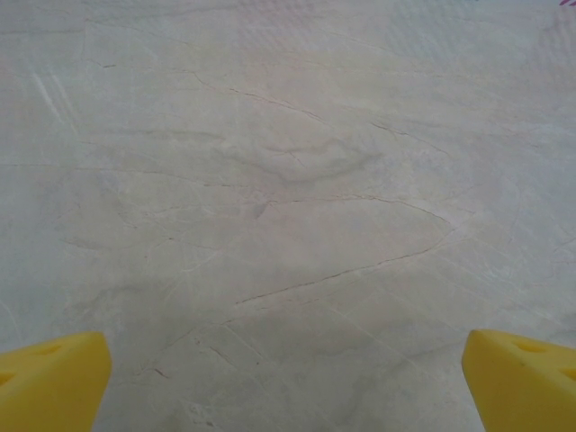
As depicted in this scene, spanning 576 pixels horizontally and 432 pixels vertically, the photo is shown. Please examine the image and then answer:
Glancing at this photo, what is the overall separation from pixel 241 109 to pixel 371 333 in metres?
0.165

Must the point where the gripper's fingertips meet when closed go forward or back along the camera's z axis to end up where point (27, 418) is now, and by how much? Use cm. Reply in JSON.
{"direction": "back", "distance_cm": 2.7}

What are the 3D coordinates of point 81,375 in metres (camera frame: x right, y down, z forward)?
(-0.048, 0.037, 0.083)

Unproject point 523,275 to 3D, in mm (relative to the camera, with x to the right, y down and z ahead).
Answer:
(117, 28, 170)

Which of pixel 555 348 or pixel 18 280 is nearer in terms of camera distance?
pixel 555 348

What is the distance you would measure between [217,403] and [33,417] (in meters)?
0.076

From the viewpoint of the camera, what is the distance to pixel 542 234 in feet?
0.608

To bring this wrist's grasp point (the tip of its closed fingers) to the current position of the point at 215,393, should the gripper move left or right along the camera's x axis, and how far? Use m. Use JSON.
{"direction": "left", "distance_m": 0.027}

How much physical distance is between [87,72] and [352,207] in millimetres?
220

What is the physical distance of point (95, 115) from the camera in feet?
0.753

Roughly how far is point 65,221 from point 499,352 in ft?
0.625

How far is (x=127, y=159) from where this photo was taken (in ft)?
0.678

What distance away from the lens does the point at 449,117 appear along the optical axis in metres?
0.243

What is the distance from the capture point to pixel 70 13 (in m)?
0.314

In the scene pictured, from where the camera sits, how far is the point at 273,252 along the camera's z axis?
0.567 feet

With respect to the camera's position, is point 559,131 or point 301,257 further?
point 559,131

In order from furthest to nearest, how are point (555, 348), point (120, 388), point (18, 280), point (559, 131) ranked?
1. point (559, 131)
2. point (18, 280)
3. point (120, 388)
4. point (555, 348)

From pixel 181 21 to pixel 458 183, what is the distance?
0.271 metres

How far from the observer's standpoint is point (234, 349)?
0.144 m

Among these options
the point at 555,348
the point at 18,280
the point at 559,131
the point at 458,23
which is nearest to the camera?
the point at 555,348

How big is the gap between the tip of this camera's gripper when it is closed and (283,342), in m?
0.057

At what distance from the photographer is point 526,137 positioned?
9.19 inches

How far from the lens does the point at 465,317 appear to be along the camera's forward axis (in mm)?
156

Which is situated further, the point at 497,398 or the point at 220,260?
the point at 220,260

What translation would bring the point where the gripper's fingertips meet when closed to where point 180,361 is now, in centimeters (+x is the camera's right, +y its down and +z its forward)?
(-4.2, 2.3, 4.8)

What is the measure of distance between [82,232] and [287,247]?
0.337 feet

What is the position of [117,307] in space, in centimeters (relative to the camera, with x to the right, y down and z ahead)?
(-7.2, 3.9, 15.3)
